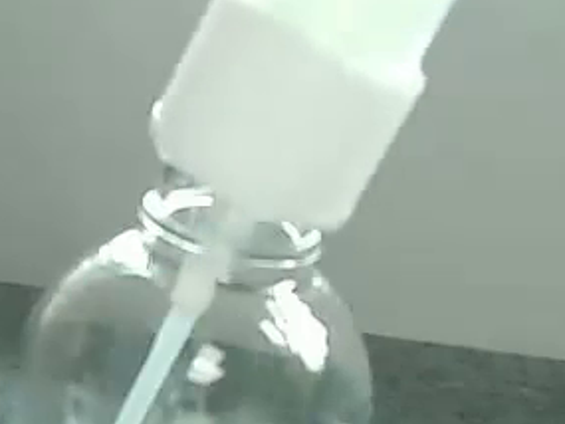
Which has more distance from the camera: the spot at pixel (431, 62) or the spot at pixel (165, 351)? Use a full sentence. In this photo, of the spot at pixel (165, 351) and the spot at pixel (431, 62), the more distant one is the spot at pixel (431, 62).
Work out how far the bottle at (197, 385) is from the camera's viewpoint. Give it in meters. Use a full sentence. The camera is separated from the bottle at (197, 385) by 0.098 meters.
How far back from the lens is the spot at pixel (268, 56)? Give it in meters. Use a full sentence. In this image, the depth of the spot at pixel (268, 56) is roughly 0.085 meters.
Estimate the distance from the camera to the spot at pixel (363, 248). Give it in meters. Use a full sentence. From where the picture was taken, the spot at pixel (363, 248) is about 0.518 meters away.
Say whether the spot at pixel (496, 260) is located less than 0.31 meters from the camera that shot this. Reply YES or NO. NO
